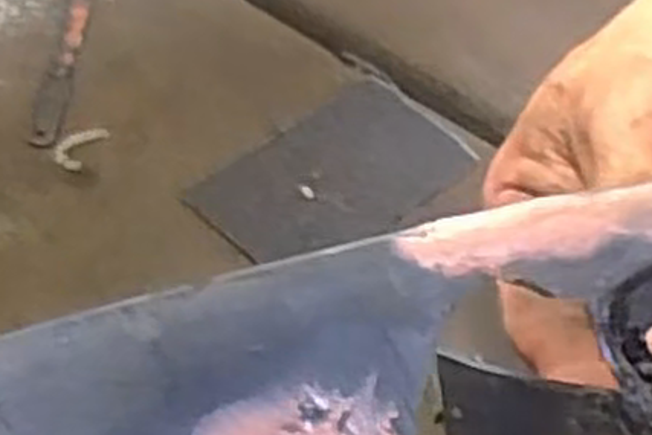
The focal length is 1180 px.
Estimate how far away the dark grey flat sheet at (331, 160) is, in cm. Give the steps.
Opposite edges: (244, 260), (446, 123)
True size ≈ 10.3 cm
Size in the image = √((446 - 244)² + (260 - 123)²) = 244 px
Distance from the camera = focal length × true size / size in the image = 1180 × 10.3 / 244 = 49.8 cm
